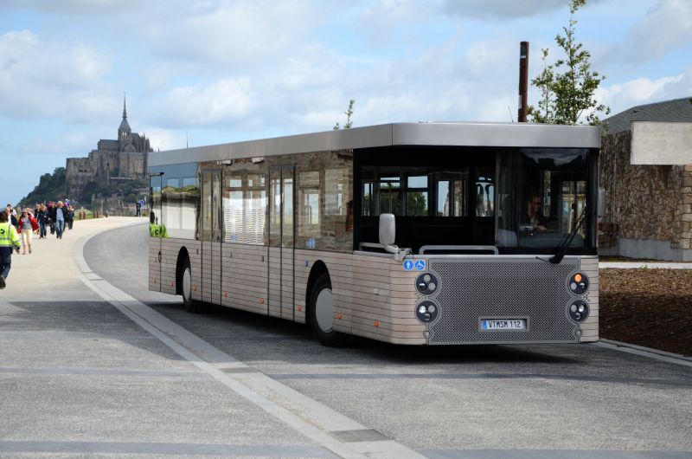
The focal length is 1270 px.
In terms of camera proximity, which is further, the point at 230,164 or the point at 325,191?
the point at 230,164

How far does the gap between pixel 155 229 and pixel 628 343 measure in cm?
968

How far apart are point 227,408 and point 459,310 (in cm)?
403

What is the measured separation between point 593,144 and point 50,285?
16380 millimetres

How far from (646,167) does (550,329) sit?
86.9 feet

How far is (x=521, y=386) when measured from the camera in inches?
451

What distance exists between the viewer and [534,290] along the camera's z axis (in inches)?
531

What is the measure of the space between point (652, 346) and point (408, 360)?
3.68 meters

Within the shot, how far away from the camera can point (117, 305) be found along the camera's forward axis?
21656mm

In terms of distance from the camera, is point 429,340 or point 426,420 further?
point 429,340

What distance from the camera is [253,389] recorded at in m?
11.0

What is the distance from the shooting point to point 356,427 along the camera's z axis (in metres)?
9.03

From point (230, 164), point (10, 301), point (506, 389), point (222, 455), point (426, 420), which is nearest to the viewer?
point (222, 455)

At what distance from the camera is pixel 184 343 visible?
50.0 ft

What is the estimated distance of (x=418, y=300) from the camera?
13.1 metres

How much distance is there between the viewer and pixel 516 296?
13406 mm

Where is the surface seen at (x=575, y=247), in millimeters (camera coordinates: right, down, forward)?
(2476, 191, 13672)

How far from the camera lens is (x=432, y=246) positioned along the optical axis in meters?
13.2

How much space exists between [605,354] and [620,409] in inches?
183

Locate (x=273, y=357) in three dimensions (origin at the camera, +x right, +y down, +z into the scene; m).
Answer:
(-0.78, 1.39, 13.78)

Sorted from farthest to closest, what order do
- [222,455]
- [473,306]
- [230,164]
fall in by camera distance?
[230,164], [473,306], [222,455]

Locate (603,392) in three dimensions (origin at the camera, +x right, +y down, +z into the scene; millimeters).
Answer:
(2254, 1428, 11109)

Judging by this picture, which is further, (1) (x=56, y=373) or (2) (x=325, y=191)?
(2) (x=325, y=191)
